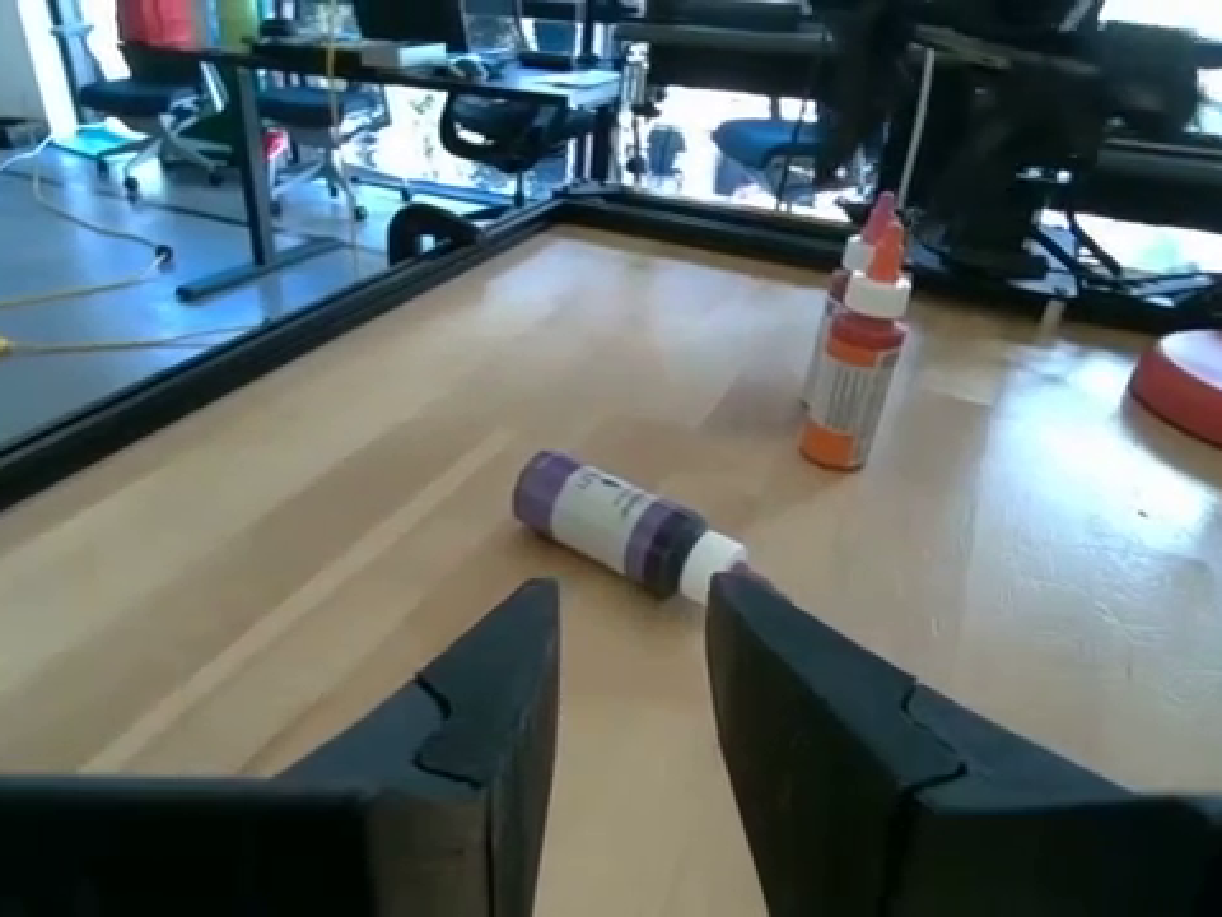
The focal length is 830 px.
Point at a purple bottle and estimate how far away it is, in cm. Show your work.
Pixel: (632, 531)
Endpoints: (608, 563), (646, 491)
Size in pixels = √((646 - 608)² + (563 - 491)²) = 81 px
Real size ≈ 3.2 cm
Depth = focal length × real size / size in pixels = 830 × 3.2 / 81 = 32.8 cm
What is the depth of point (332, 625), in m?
0.309
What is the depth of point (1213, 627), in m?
0.329
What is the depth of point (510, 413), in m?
0.459
